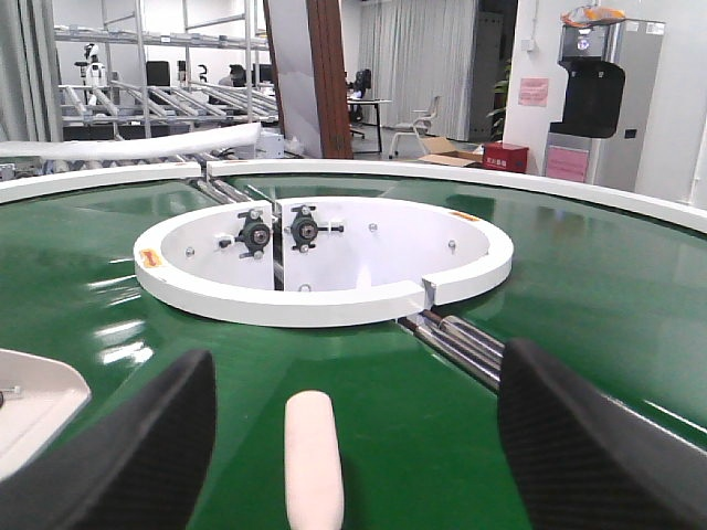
Relative to the camera, the spot at x=472, y=326 sits at a depth of 73 cm.
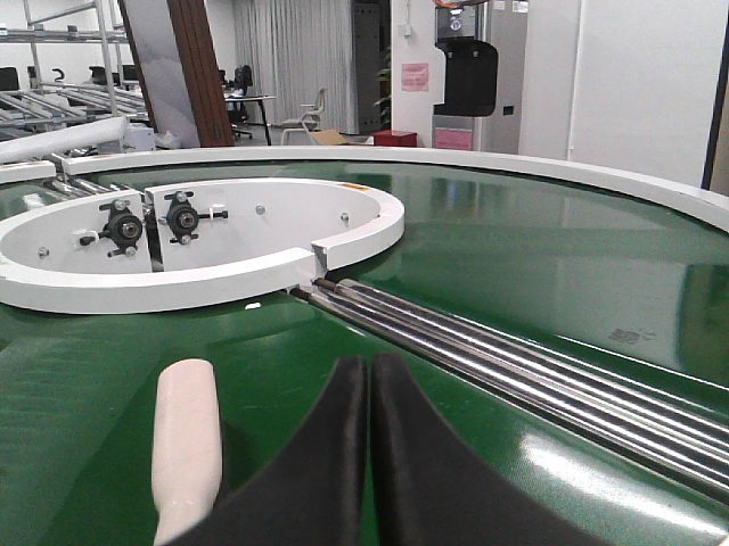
Relative to the camera, the spot at x=260, y=454 sits at a depth of 40 cm.
